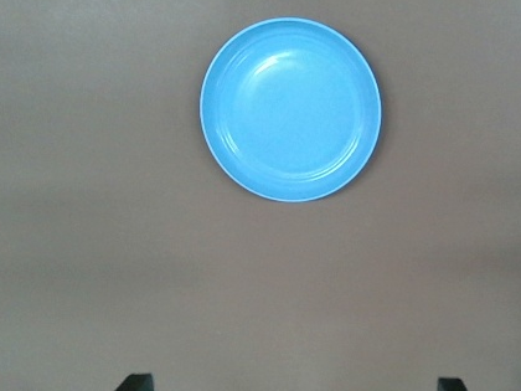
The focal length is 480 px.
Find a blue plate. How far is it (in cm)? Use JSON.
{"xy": [292, 99], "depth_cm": 53.6}
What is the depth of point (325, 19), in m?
0.517
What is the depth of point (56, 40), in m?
0.533
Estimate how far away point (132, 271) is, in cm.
61.1
